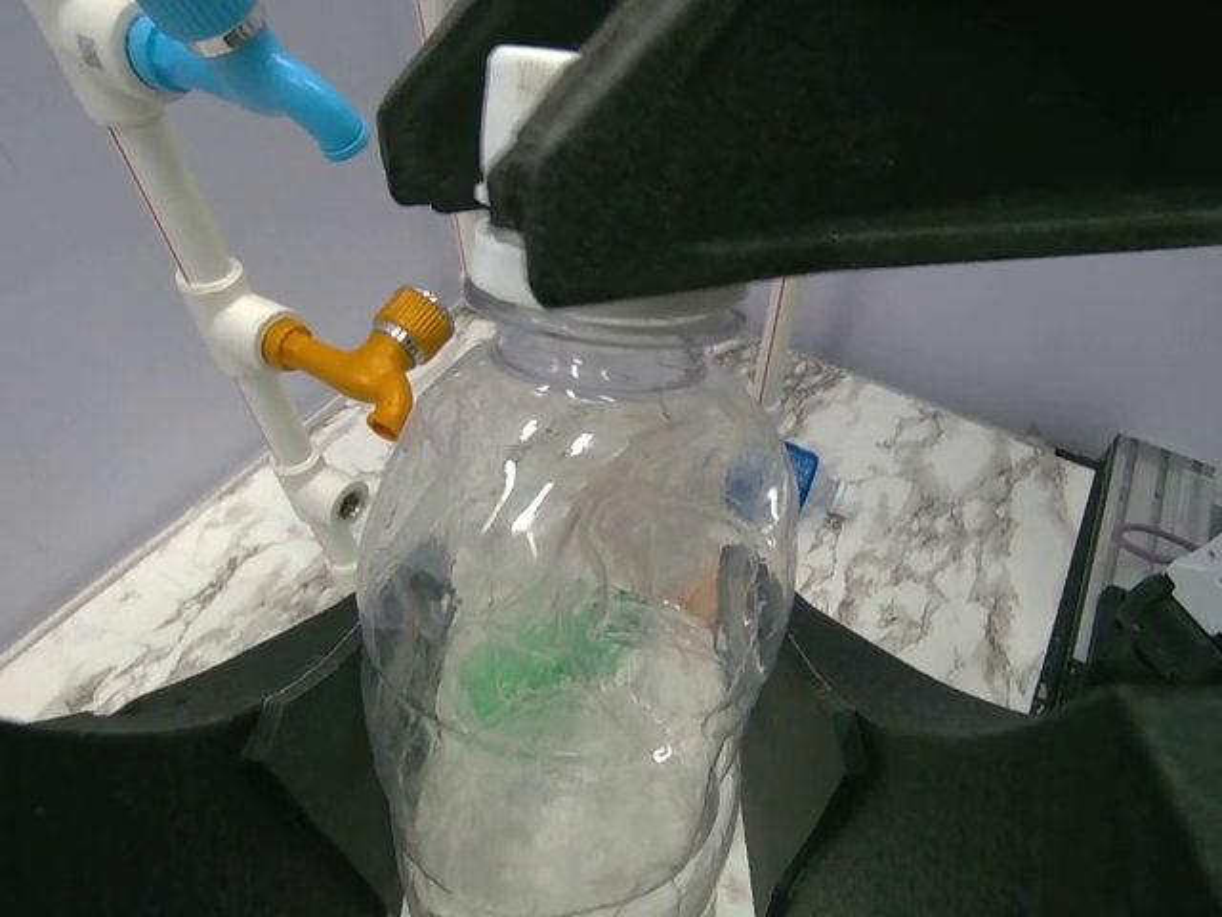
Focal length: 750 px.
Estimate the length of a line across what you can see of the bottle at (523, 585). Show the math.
True size ≈ 5.4 cm
Opposite edges: (363, 545), (776, 649)
Size in the image = √((776 - 363)² + (649 - 545)²) = 426 px
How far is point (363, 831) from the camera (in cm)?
9.6
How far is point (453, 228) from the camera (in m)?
0.870
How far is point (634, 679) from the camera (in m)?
0.084
